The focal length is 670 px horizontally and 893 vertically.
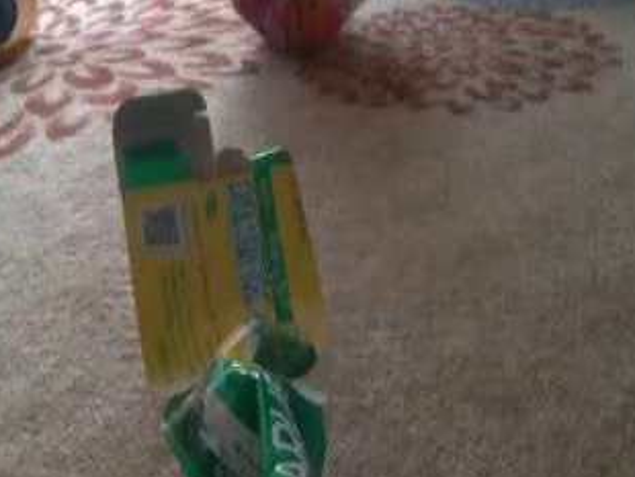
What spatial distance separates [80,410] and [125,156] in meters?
0.09

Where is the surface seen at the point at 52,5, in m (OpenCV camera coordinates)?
(-0.388, -0.255, 0.963)

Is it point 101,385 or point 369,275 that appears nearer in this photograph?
point 101,385

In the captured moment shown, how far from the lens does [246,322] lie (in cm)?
23.5

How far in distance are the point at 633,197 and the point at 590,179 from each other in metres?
0.03

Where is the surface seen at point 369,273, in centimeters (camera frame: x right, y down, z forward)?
(2.7, 1.5, 36.9)

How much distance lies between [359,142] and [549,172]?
0.438ft

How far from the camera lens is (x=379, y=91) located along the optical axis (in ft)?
1.96

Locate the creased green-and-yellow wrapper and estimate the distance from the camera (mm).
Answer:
(230, 318), 244 mm

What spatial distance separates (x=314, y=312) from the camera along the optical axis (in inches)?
9.75

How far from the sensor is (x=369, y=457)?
0.863 ft

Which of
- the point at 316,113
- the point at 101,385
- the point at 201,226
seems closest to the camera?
the point at 201,226

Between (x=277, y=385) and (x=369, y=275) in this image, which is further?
(x=369, y=275)

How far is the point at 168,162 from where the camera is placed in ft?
0.87

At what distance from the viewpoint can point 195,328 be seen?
0.790 feet

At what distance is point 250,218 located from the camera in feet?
0.86

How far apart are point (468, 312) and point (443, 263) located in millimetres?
41

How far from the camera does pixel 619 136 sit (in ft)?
1.60
